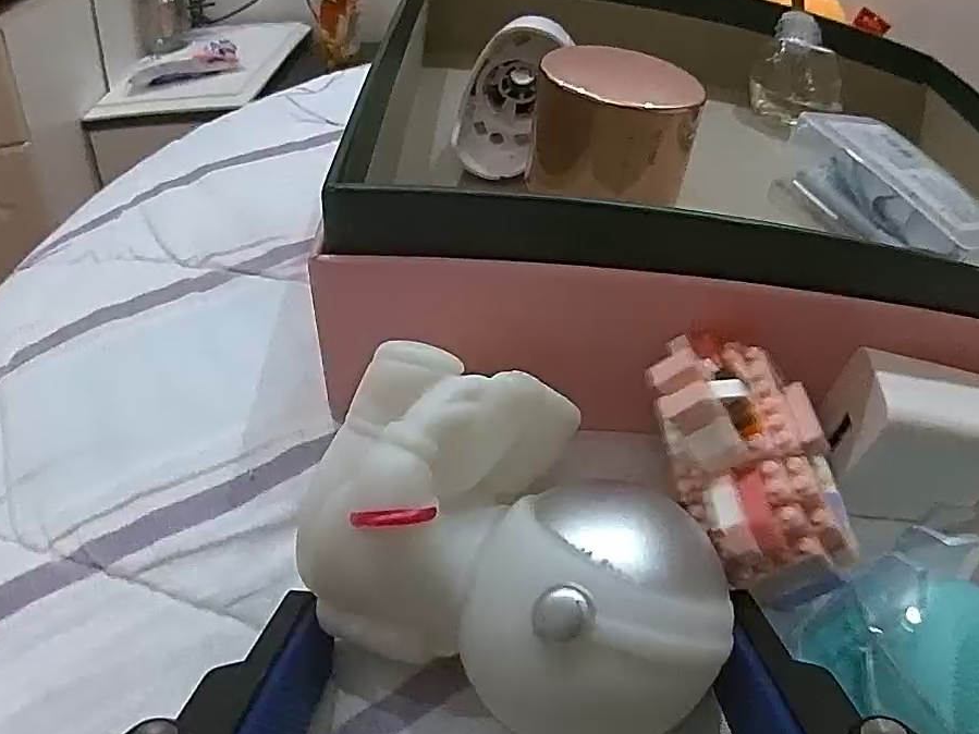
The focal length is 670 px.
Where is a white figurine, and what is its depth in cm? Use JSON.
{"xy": [585, 611], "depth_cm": 8.3}
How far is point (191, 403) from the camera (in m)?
0.145
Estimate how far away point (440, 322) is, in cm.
12.9
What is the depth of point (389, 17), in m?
1.080
